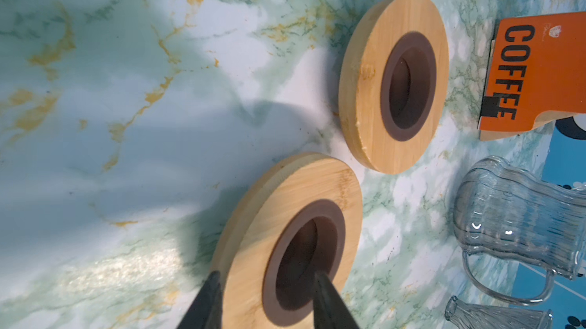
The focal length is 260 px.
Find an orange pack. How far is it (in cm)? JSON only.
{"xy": [557, 72], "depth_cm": 24.6}
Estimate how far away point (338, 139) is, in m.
0.170
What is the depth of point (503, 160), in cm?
28.7
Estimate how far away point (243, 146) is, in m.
0.132
